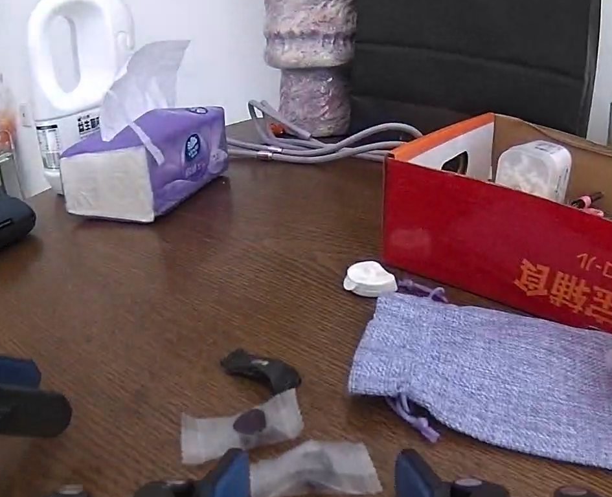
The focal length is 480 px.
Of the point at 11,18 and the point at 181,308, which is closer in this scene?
the point at 181,308

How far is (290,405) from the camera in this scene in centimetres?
18.6

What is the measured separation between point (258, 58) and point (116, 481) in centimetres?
69.6

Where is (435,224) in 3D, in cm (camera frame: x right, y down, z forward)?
(7.4, -1.5, 27.1)

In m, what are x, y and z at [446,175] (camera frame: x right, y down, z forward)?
(0.075, -0.042, 0.254)

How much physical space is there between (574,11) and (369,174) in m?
0.264

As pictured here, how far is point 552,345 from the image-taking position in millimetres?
212

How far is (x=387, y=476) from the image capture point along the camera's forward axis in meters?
0.163

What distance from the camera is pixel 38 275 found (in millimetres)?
318

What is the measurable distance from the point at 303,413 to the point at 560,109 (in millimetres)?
381

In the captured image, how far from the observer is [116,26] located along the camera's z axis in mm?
437

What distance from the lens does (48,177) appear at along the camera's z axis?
466 millimetres

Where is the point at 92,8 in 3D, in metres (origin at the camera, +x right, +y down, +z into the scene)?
(-0.215, -0.257, 0.416)

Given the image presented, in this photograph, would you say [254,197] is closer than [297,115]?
Yes

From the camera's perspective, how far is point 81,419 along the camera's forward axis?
0.629 ft

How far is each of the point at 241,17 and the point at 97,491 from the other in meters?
0.739

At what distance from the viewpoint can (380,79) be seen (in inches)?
20.34

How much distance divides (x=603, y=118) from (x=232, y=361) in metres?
0.500

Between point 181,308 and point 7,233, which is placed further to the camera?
point 7,233

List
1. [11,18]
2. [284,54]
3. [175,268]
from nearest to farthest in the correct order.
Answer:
[175,268], [284,54], [11,18]

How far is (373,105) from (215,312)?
0.358 m

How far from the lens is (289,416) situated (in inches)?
7.18

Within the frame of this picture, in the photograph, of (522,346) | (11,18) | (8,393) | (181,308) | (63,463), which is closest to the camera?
(8,393)
